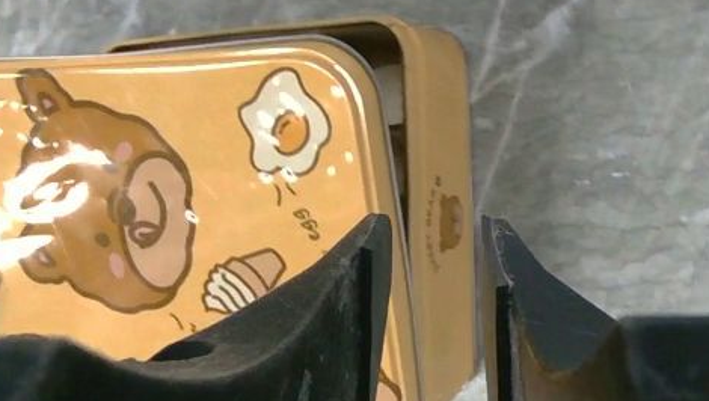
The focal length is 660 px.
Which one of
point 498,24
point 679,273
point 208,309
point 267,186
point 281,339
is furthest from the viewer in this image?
point 498,24

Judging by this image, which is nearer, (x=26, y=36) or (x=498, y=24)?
(x=498, y=24)

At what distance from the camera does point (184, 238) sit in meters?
0.23

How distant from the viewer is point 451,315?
280 millimetres

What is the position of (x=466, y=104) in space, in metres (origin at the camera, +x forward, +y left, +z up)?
(0.299, -0.053, 0.045)

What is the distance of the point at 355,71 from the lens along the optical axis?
0.630 feet

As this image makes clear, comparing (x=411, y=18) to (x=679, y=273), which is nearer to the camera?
(x=679, y=273)

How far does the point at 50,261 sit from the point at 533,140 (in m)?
0.20

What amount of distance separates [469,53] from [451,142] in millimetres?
48

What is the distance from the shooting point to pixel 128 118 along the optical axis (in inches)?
8.64

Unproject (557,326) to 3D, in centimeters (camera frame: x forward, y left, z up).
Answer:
(8.0, -2.5, -1.6)

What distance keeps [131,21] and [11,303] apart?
0.684ft

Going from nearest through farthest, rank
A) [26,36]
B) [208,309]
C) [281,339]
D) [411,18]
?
[281,339] → [208,309] → [411,18] → [26,36]

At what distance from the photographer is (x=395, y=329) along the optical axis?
0.21 meters

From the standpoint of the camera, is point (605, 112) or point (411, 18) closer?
point (605, 112)

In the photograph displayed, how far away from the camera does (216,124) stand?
209mm

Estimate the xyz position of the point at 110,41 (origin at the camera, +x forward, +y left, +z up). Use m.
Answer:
(0.430, 0.149, 0.100)

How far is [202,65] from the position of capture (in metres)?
0.20

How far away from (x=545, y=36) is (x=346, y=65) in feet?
0.42

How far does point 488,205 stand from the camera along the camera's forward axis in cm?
30.6

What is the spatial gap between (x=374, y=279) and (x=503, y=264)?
1.16 inches

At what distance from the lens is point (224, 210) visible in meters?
0.22

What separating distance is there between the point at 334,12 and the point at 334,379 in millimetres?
275
